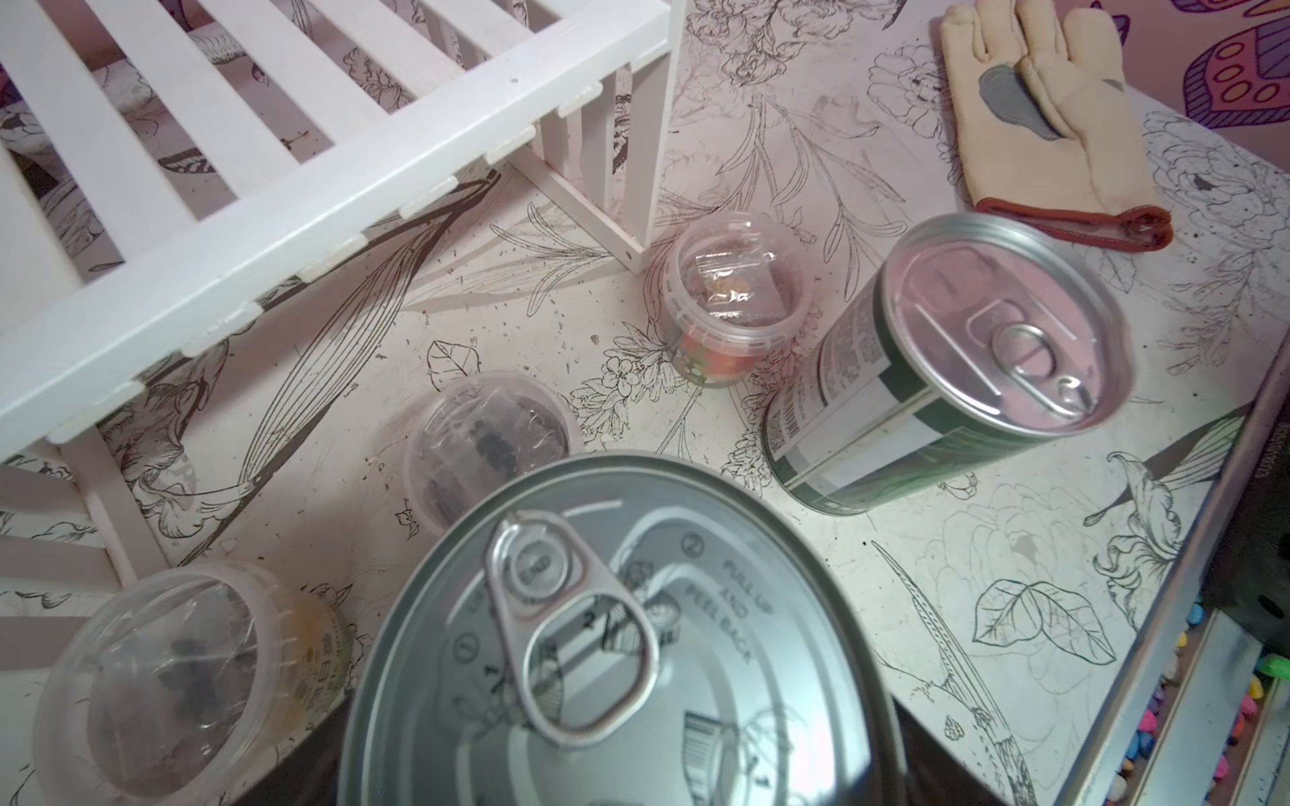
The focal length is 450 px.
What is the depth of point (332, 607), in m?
0.21
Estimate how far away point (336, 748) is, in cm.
6.2
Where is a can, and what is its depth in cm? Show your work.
Position in the image: (969, 362)
Edge pixels: (894, 247), (974, 467)
Size in pixels = √((974 − 894)² + (467 − 247)²) = 234 px
Real size ≈ 7.1 cm
Depth = focal length × real size / size in pixels = 450 × 7.1 / 234 = 13.7 cm
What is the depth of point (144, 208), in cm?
12.8
